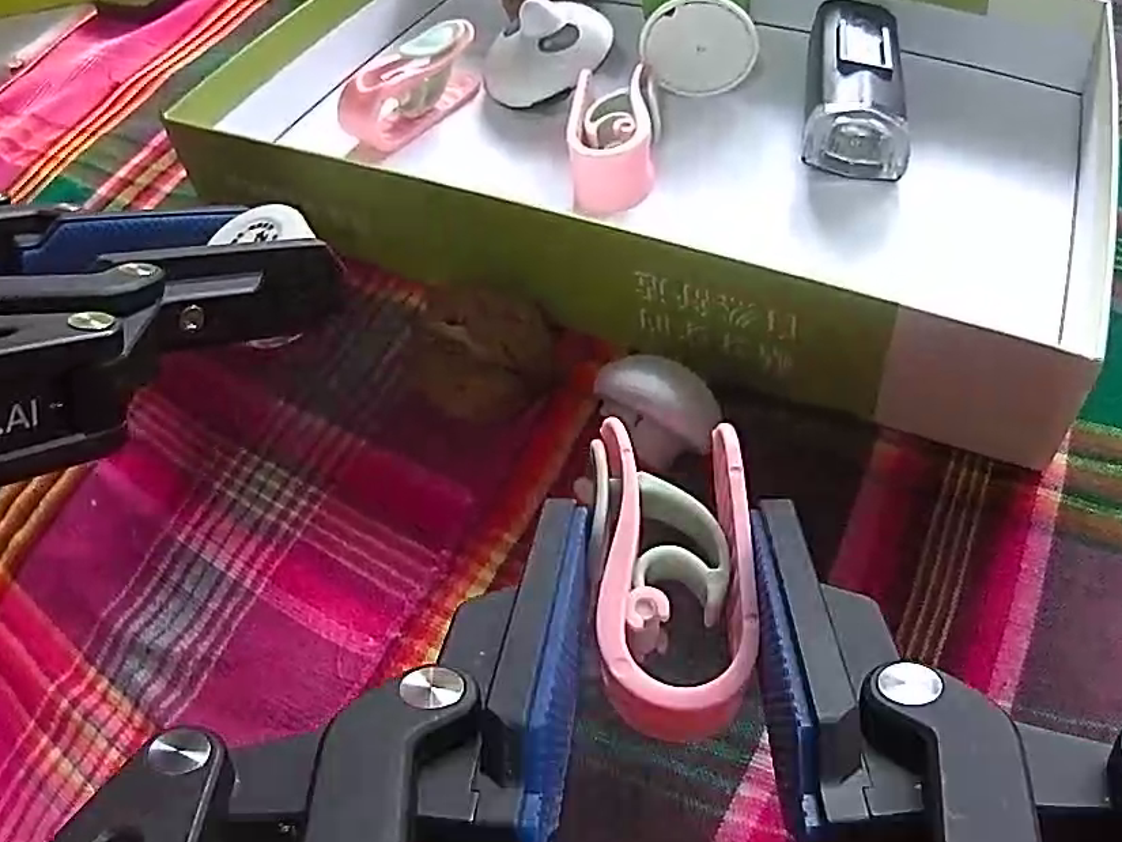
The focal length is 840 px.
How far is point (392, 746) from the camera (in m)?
0.068
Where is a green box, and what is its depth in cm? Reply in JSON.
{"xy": [766, 291], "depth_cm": 14.9}
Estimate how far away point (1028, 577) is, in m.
0.139
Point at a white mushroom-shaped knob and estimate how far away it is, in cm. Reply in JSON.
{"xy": [667, 408], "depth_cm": 14.8}
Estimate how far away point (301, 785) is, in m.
0.066
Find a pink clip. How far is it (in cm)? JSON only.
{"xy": [418, 82], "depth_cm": 23.1}
